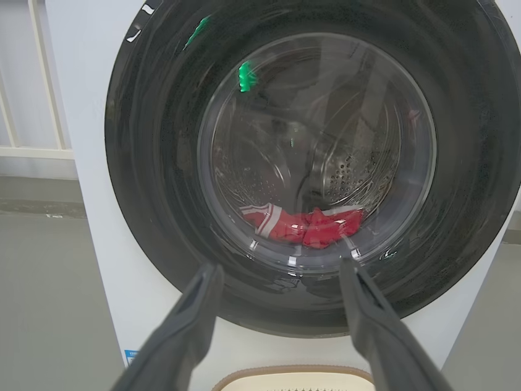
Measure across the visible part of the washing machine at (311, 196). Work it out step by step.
Actual size ≈ 51.8 cm
Edge pixels: (83, 196), (516, 196)
Apparent size = 516 - 83 = 433 px
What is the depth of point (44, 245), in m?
0.914
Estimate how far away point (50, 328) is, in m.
0.660
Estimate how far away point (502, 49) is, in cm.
28.4
